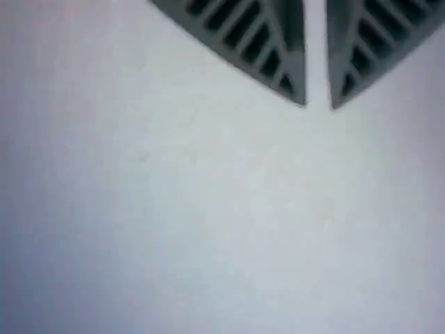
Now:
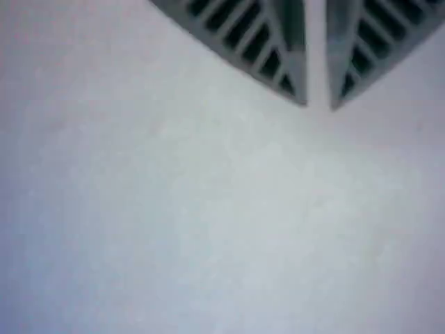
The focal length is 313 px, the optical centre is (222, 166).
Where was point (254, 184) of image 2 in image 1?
[255, 175]
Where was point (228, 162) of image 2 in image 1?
[238, 162]
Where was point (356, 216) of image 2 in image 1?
[316, 193]
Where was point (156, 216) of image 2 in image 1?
[194, 195]
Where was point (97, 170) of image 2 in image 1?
[156, 167]
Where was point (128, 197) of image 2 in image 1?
[176, 184]
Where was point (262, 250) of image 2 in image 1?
[259, 214]
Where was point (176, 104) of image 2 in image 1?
[205, 126]
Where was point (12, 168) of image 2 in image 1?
[100, 166]
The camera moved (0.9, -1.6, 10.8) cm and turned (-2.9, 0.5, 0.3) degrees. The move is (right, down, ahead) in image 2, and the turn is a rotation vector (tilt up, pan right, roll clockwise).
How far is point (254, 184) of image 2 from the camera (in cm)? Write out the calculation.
In image 1: (255, 175)
Lens distortion: small
Without the rotation = (255, 175) rotated by (2.9, -0.5, -0.3) degrees = (252, 159)
Disparity in y = 159 - 184 = -25 px
Pixels from centre = 159 - 166 = -7 px
Depth = (focal length · move down - pixels from centre · move ahead) / disparity = (313 · (-1.6) - (-7) · 10.8) / (-25) = (-500.8 - (-75.6)) / (-25) = -425.2 / (-25) = 17.0 cm
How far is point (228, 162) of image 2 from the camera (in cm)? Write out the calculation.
In image 1: (238, 162)
Lens distortion: small
Without the rotation = (238, 162) rotated by (2.9, -0.5, -0.3) degrees = (235, 146)
Disparity in y = 146 - 162 = -16 px
Pixels from centre = 146 - 166 = -20 px
Depth = (focal length · move down - pixels from centre · move ahead) / disparity = (313 · (-1.6) - (-20) · 10.8) / (-16) = (-500.8 - (-216)) / (-16) = -284.8 / (-16) = 17.8 cm
